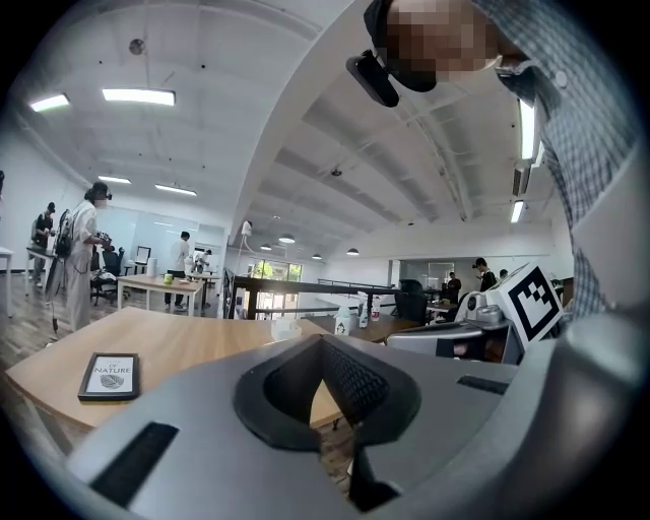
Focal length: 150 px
Which is at a greater distance from the camera, the point at (372, 129) or the point at (368, 198)?
=> The point at (368, 198).
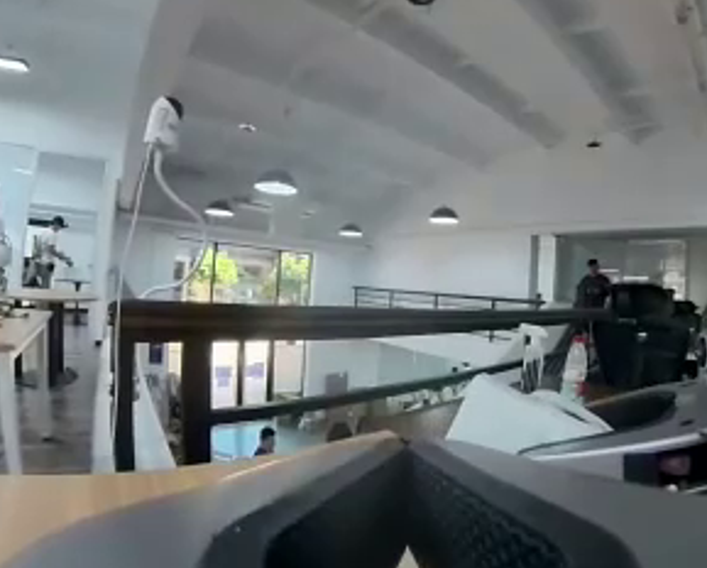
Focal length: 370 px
Which is at a greater distance from the camera, the point at (703, 89) or the point at (500, 437)?
=> The point at (703, 89).
